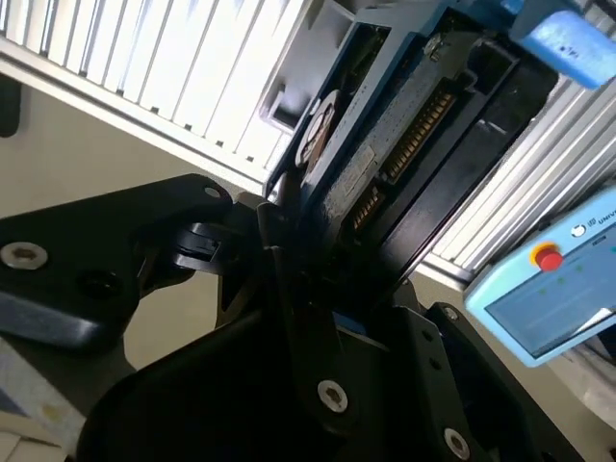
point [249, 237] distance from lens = 11.2 cm
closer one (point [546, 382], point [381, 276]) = point [381, 276]
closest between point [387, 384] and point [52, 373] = point [52, 373]
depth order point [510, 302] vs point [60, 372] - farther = point [510, 302]
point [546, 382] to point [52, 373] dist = 221.9 cm
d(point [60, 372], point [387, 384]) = 6.5 cm
